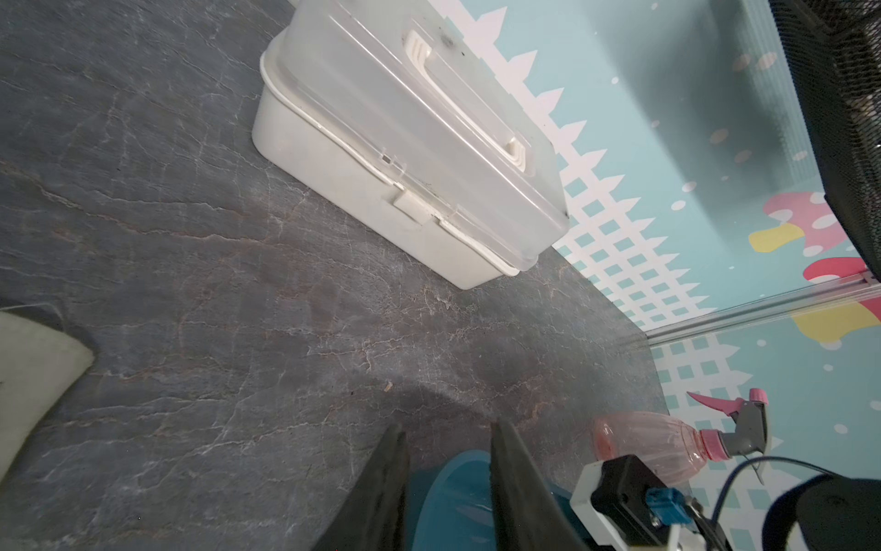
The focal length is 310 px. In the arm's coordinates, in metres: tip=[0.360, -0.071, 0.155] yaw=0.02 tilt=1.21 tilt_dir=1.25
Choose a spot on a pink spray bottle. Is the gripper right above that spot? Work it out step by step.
Pink spray bottle: pixel (671, 446)
Going straight down, the gripper lands at: (286, 469)
Offset right in the image ≈ 0.407 m
Offset up in the image ≈ 0.034 m
Image right, in the arm's axes = (cos(yaw), sin(yaw)) = (cos(0.02), sin(0.02)) = (1.000, 0.020)
Image up, in the arm's axes = (-sin(yaw), cos(yaw)) = (-0.020, 1.000)
Move = offset right · image right + offset up · image up = 0.407 · (1.000, 0.020) + 0.034 · (-0.020, 1.000) = (0.406, 0.042) m
Target = tip + move = (0.360, -0.071) + (0.406, 0.042) = (0.766, -0.029) m
Distance to move = √(0.406² + 0.042²) = 0.408 m
Lined up (within 0.02 m)? 0.408 ≥ 0.02, so no
